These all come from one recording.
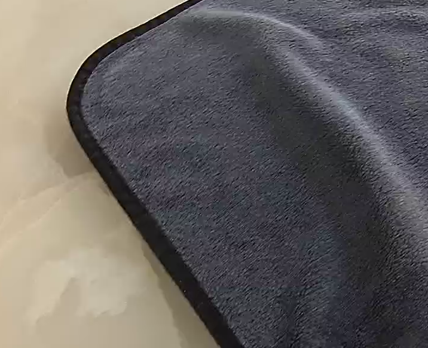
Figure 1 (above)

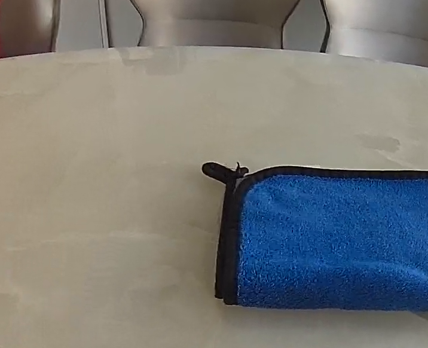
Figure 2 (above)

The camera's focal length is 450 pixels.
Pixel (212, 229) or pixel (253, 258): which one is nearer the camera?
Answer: pixel (253, 258)
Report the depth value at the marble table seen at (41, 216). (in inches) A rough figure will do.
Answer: 16 in
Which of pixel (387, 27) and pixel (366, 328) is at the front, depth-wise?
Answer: pixel (366, 328)
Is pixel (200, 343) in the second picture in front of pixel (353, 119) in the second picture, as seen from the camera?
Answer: yes
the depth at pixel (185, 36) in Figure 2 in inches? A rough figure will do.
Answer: 46 in
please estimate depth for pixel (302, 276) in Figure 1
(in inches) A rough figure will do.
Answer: 7 in
